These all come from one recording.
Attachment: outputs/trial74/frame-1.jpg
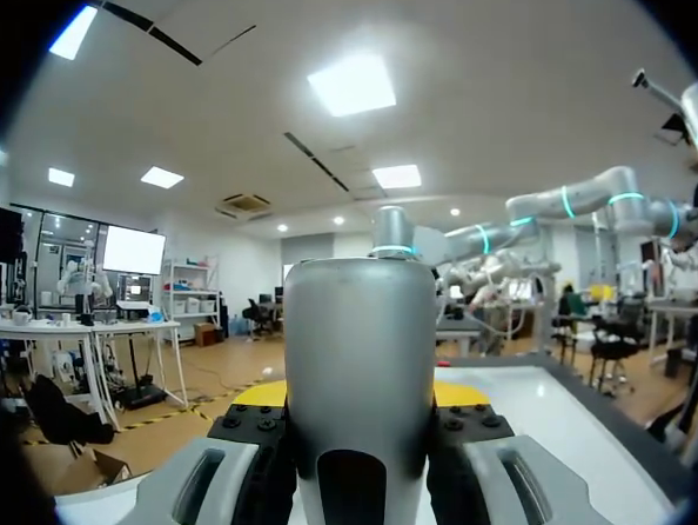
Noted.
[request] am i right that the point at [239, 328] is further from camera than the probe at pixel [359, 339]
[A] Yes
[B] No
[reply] A
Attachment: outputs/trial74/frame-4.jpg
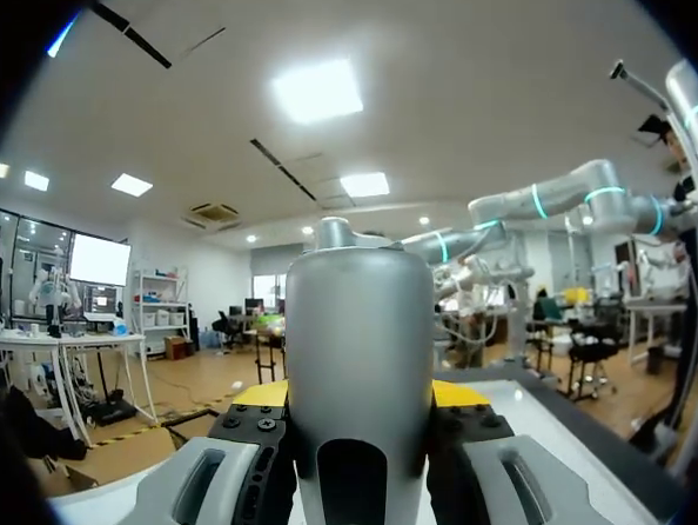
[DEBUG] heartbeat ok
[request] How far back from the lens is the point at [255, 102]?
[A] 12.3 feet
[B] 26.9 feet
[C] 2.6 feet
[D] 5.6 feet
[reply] D
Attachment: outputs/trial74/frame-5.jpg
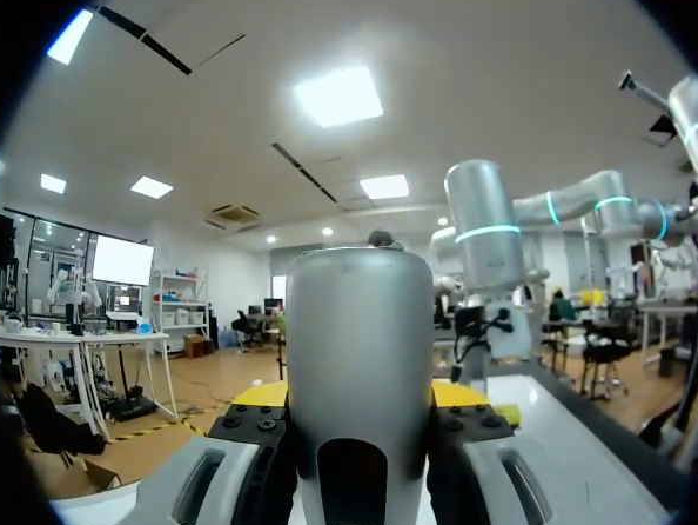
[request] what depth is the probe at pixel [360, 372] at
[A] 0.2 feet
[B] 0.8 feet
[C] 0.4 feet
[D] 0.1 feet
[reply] A
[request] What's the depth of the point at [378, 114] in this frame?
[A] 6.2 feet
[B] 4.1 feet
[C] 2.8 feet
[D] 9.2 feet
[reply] A
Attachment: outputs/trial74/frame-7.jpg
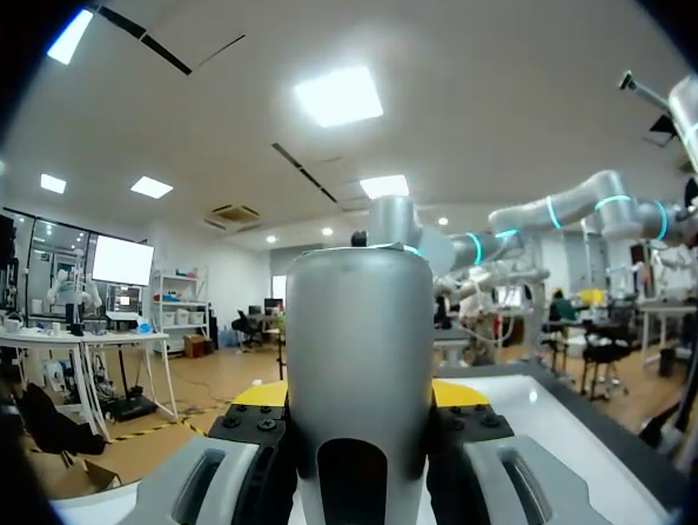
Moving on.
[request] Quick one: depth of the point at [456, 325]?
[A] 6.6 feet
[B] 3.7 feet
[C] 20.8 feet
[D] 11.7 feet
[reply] A
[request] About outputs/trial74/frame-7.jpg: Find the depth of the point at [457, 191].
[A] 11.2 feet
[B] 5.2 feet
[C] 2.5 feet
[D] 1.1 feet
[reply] A
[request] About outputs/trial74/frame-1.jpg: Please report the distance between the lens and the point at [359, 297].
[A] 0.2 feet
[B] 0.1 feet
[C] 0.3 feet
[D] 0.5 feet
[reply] A
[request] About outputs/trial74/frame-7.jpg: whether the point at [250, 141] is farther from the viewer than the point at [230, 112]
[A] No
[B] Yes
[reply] B
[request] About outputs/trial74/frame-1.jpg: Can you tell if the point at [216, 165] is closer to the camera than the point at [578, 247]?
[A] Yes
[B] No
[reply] A
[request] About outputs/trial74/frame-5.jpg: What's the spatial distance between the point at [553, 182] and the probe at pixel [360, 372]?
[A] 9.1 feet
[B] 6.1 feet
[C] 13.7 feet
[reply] C
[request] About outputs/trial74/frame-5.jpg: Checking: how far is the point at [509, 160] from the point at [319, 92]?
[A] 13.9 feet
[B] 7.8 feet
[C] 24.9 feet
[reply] B
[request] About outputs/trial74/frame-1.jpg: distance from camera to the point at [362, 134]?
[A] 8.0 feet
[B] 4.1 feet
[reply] A
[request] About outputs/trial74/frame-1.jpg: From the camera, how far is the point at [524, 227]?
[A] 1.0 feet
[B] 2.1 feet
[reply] B
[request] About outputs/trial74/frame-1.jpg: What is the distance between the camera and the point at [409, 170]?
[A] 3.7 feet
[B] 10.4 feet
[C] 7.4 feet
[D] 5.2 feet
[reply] B
